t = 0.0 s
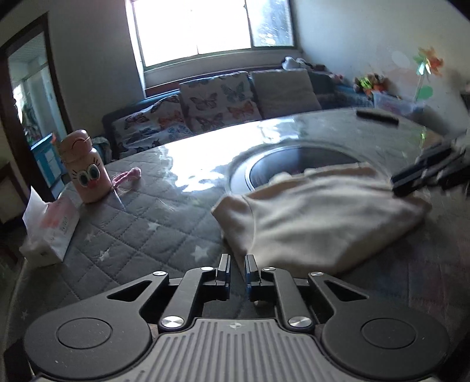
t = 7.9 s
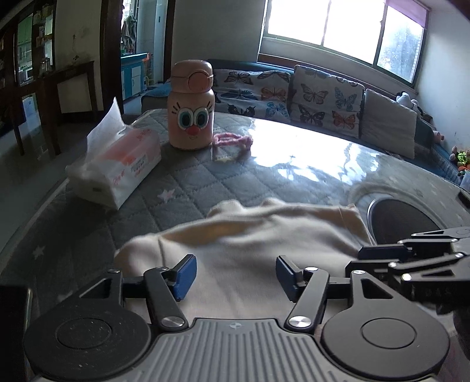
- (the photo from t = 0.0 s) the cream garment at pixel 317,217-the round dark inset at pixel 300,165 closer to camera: The cream garment.
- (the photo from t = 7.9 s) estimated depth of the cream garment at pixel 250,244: 0.203 m.
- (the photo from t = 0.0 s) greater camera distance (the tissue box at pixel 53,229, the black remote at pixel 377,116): The black remote.
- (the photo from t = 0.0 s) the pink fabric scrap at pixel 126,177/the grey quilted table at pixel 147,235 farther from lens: The pink fabric scrap.
